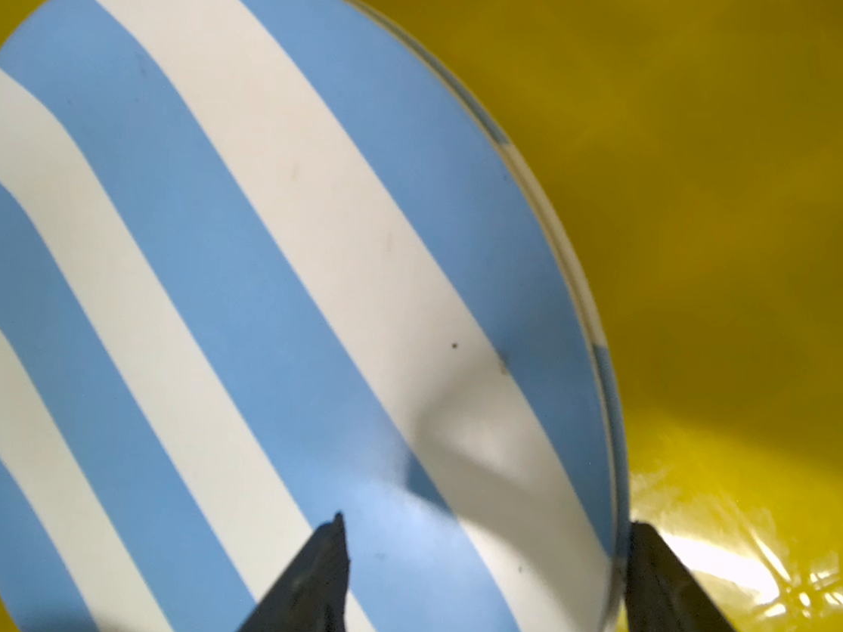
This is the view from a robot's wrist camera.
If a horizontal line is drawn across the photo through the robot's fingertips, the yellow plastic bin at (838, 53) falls above it.
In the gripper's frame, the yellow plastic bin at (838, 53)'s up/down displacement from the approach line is 7.6 centimeters up.
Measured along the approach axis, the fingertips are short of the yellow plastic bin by 4.4 centimeters.
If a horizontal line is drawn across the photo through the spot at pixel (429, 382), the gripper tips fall below it.
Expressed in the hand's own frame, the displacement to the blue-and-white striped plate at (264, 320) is 4.7 centimeters to the left, 2.3 centimeters up and 3.6 centimeters forward.
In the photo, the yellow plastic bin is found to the right of the gripper.
